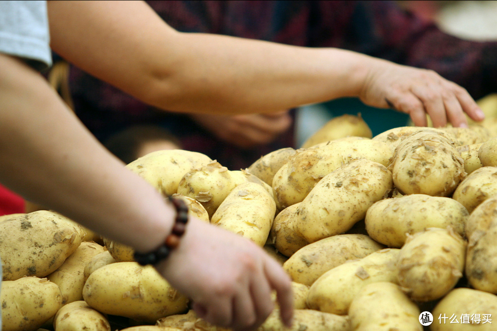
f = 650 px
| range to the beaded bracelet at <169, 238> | 56 centimeters. |
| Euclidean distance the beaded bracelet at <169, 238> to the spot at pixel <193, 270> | 3 centimeters. |
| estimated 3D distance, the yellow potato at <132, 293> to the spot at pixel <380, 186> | 32 centimeters. |
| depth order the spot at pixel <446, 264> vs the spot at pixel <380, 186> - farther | The spot at pixel <380, 186>. |
